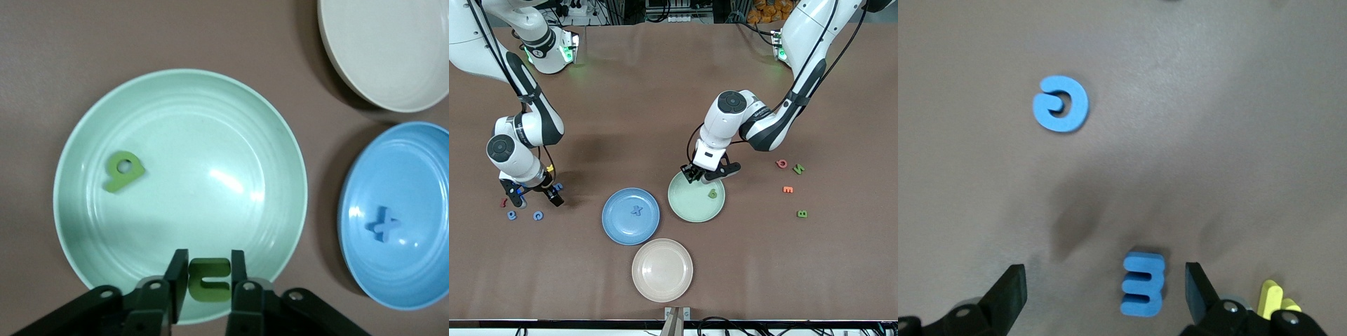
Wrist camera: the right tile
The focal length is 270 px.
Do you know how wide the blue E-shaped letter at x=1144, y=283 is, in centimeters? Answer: Approx. 2.4cm
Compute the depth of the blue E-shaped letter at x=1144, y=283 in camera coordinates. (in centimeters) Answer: Approx. 15.7cm
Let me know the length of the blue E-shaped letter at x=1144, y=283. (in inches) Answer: Approx. 1.5in
